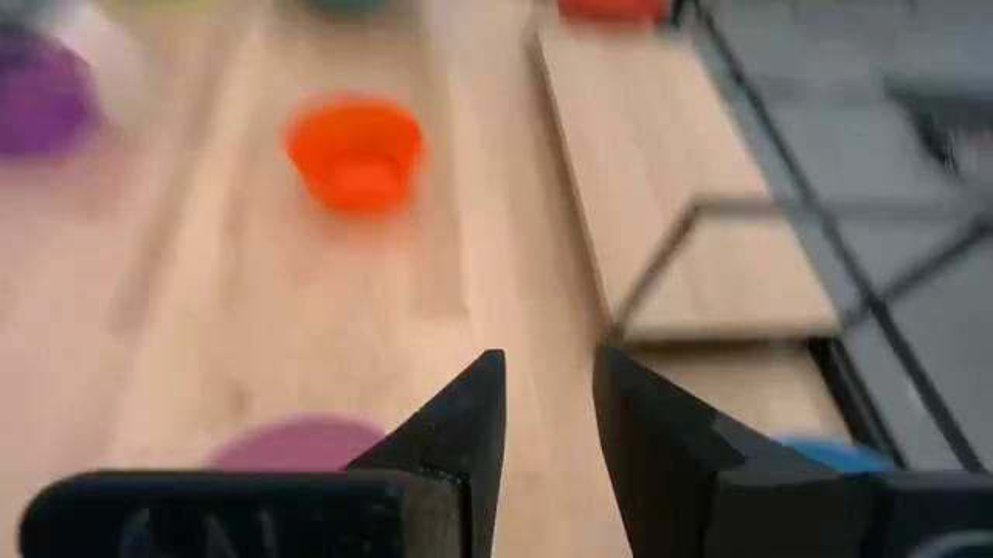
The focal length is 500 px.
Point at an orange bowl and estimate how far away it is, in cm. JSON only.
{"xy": [352, 138], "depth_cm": 45.2}
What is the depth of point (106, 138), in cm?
42.8
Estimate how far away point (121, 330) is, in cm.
34.5
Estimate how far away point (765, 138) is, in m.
1.873
